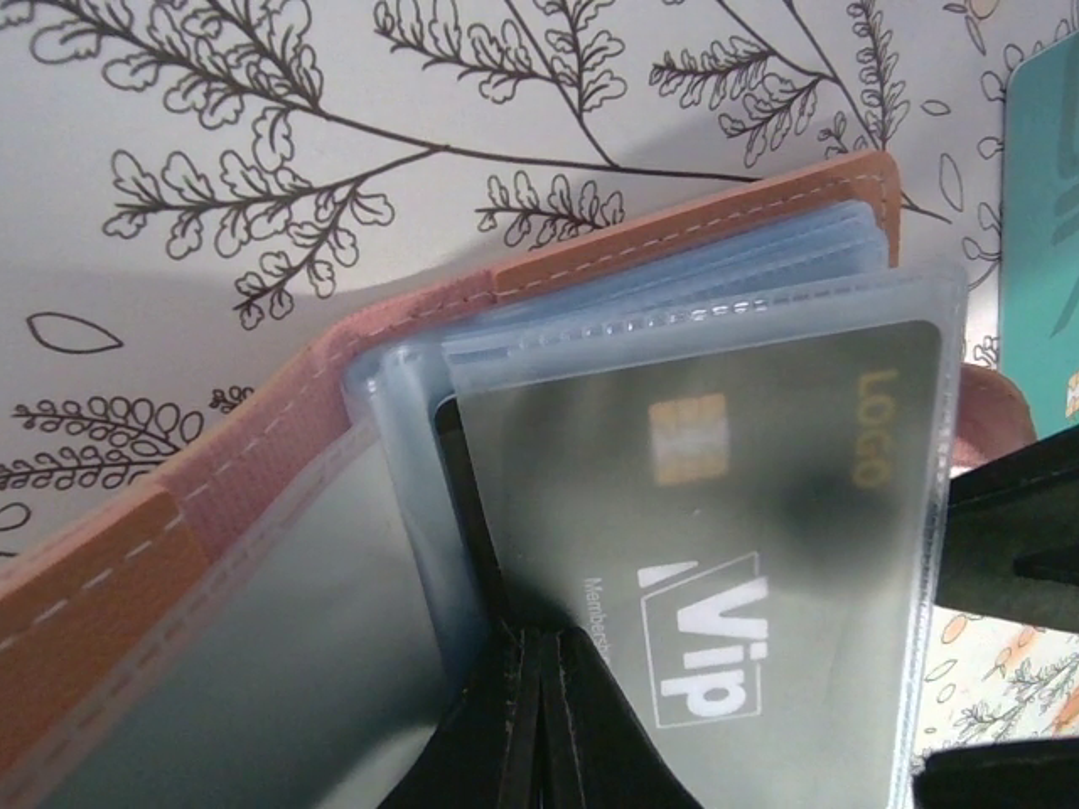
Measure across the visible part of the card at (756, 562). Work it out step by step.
Actual size ≈ 5.3 cm
Endpoints: (491, 560), (919, 564)
Apparent size = √((919 − 491)² + (564 − 560)²) = 428 px
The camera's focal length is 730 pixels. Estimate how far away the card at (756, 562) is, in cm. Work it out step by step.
Depth = focal length × actual size ÷ apparent size = 730 × 5.3 ÷ 428 = 9.0 cm
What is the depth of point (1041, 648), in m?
0.20
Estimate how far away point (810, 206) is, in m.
0.09
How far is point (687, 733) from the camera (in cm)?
10.4
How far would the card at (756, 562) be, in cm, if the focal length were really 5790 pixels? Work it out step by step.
Depth = focal length × actual size ÷ apparent size = 5790 × 5.3 ÷ 428 = 71.7 cm
